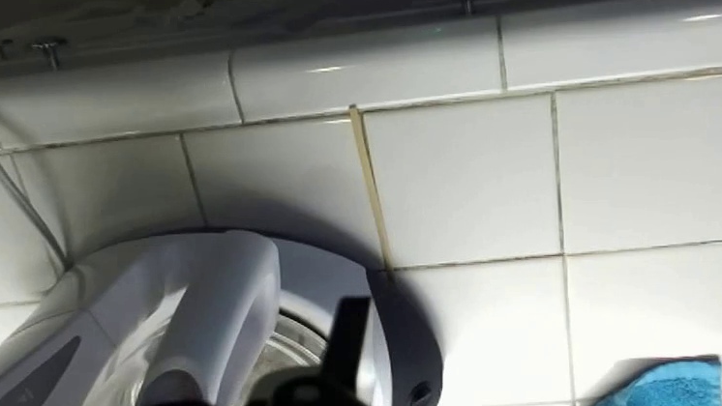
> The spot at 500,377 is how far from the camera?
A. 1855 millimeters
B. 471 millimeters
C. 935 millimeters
B
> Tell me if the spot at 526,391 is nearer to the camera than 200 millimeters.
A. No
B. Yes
A
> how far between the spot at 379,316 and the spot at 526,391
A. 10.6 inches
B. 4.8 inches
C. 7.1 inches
B
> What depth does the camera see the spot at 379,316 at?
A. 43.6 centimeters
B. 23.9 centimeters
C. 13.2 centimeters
A
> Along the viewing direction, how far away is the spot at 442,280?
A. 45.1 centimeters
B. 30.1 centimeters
A
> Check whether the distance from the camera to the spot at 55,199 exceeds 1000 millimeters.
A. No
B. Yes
A
